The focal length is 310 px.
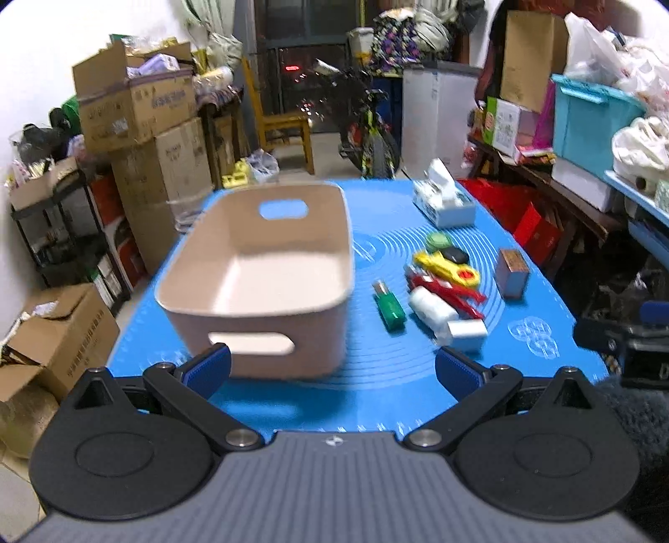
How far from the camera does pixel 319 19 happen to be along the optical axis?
2357mm

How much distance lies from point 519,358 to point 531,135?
1001 millimetres

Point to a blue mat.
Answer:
(376,376)

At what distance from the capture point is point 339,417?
11.27 inches

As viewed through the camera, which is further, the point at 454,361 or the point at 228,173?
the point at 228,173

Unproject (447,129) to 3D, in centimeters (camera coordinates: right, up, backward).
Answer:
(57.7, 75.9, -144.3)

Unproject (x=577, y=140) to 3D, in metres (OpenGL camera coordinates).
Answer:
(0.711, 0.395, -0.657)

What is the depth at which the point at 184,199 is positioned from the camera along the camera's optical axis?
1082 millimetres

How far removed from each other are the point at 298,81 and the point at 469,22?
186.6 cm

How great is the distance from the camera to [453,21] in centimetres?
145.4

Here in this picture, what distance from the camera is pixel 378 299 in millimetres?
404

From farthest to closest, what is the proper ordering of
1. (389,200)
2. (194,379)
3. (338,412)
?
(389,200), (338,412), (194,379)

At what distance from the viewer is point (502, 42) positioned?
0.898 meters

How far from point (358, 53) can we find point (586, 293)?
2.580 metres

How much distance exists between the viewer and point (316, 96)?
9.442 ft

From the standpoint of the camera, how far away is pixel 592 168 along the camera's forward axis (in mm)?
634

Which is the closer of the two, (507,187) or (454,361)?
(454,361)

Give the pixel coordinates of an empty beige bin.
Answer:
[267, 284]

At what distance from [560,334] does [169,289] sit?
0.496 meters
